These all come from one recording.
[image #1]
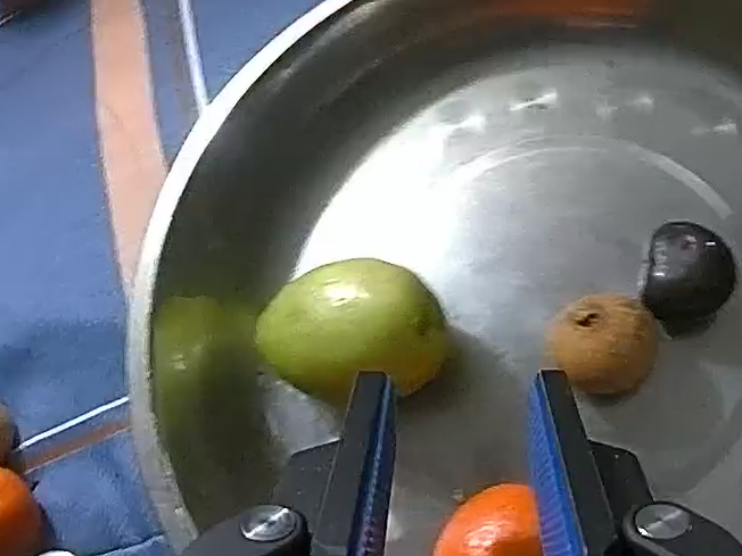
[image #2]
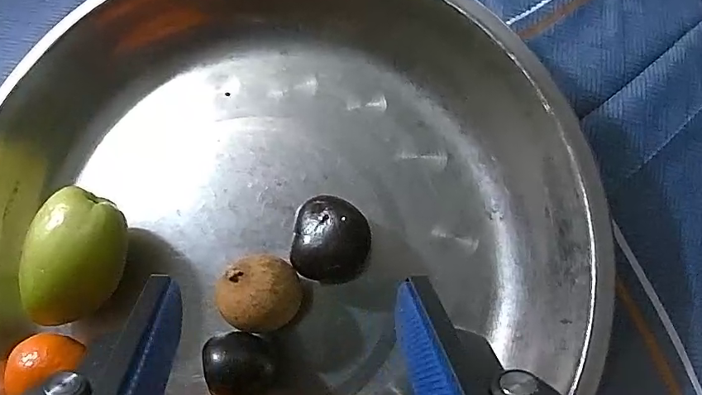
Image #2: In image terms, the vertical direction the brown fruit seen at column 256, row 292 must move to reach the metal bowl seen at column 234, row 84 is up.
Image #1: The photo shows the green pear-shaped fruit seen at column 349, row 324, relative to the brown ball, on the left.
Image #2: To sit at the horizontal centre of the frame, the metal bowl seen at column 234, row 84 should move right.
